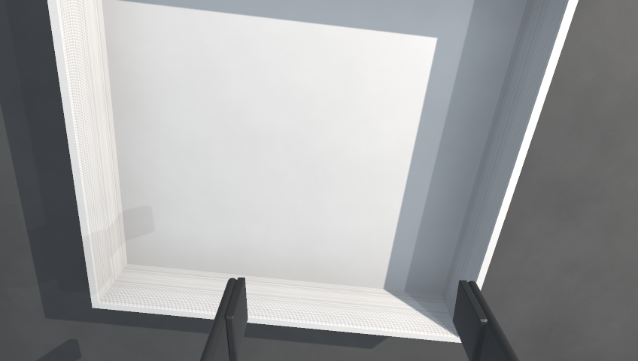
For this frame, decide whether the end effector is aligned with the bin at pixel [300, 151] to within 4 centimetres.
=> Yes
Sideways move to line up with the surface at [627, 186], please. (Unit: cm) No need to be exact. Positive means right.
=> 22
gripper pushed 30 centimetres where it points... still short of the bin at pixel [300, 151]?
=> No
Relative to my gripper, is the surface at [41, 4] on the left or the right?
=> left
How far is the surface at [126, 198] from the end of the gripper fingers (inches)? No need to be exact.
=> 9
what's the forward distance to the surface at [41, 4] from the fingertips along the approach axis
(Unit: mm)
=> 171
